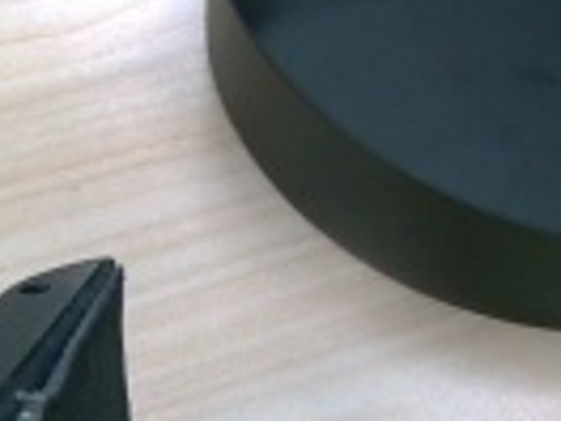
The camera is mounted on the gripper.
In camera coordinates, point (x=214, y=376) has a depth of 15.9cm.
In camera coordinates, point (x=248, y=104) has a depth of 17.5cm.
In camera coordinates, point (x=184, y=65) has a depth of 19.9cm.
In camera coordinates, point (x=405, y=193) has a depth of 15.3cm.
In camera coordinates, point (x=176, y=219) has a depth of 17.7cm.
